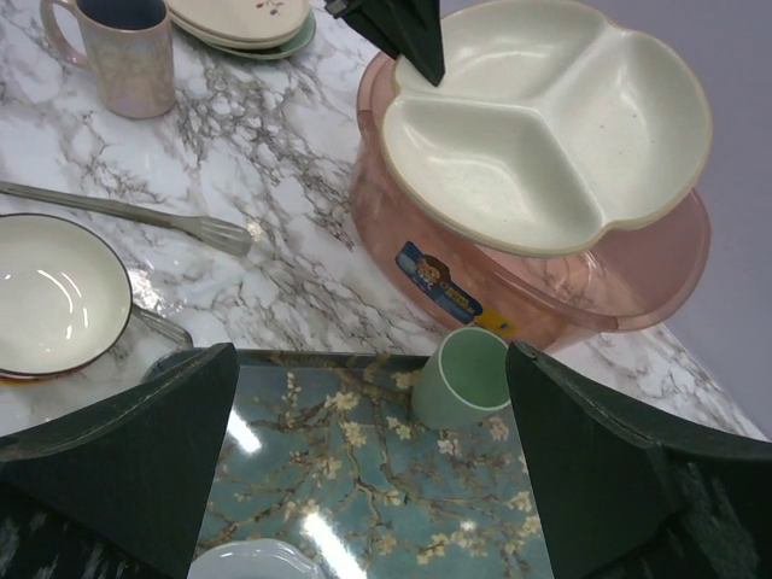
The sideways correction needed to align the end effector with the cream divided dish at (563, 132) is 123 mm to the right.
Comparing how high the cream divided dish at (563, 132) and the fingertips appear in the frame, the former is higher.
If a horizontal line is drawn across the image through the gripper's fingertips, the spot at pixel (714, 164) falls above it.
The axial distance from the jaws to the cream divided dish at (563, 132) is 199 mm.
